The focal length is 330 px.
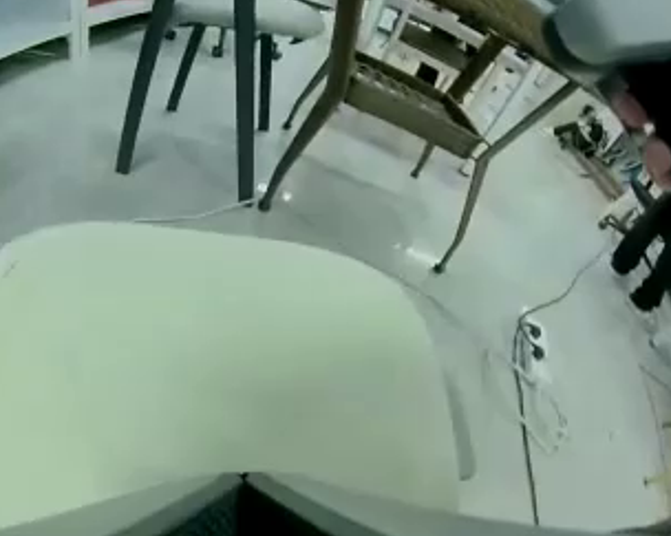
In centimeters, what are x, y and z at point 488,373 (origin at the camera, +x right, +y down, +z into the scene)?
(39.7, 25.6, 83.3)

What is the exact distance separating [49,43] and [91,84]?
2.073ft

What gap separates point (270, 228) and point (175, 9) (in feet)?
1.688

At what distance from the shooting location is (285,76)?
62.10 inches

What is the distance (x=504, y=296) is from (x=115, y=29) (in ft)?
7.187

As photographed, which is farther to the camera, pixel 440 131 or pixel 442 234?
pixel 442 234

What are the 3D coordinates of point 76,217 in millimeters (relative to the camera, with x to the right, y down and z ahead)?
(-541, -125, 566)

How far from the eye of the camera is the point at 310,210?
908mm

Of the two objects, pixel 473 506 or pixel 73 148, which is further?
pixel 73 148

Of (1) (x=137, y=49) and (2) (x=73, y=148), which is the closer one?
(2) (x=73, y=148)

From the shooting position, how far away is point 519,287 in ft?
3.793

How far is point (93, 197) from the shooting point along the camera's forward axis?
0.620 m

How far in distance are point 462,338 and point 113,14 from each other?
78.47 inches

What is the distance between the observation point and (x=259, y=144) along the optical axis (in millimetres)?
1052

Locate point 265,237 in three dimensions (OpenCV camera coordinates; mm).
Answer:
(-158, -74, 768)

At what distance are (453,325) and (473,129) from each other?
19.60 inches

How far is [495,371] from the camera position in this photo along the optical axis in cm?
85.1

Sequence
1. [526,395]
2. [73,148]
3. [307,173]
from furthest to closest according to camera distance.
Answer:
[307,173] > [526,395] > [73,148]

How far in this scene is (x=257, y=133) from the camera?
3.612 feet

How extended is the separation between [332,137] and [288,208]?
0.534 meters

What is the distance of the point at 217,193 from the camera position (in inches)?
31.36

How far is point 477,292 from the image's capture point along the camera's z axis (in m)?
1.018

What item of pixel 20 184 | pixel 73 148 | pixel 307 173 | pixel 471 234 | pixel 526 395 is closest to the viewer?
pixel 20 184
